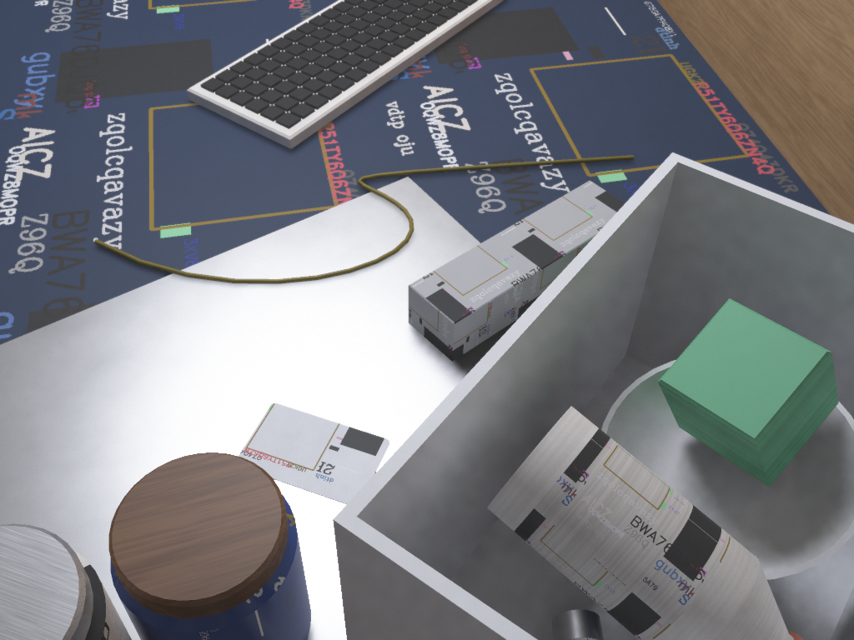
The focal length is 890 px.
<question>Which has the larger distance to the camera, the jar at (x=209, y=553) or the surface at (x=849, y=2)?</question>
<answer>For the jar at (x=209, y=553) versus the surface at (x=849, y=2), the deeper object is the surface at (x=849, y=2).</answer>
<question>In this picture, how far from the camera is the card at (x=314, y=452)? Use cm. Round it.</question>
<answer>From the look of it, the card at (x=314, y=452) is 57 cm from the camera.</answer>
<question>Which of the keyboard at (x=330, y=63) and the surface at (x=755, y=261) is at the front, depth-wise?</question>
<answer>The keyboard at (x=330, y=63) and the surface at (x=755, y=261) differ in depth, and the closer of them is the surface at (x=755, y=261).</answer>
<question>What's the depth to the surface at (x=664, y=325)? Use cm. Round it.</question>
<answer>From the lens, the surface at (x=664, y=325) is about 59 cm away.</answer>
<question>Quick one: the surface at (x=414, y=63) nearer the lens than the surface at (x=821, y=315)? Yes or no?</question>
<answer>No.</answer>
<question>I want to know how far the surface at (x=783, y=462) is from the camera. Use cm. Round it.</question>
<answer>From the lens, the surface at (x=783, y=462) is about 43 cm away.</answer>
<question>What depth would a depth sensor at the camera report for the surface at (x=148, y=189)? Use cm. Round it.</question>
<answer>In camera coordinates, the surface at (x=148, y=189) has a depth of 75 cm.</answer>
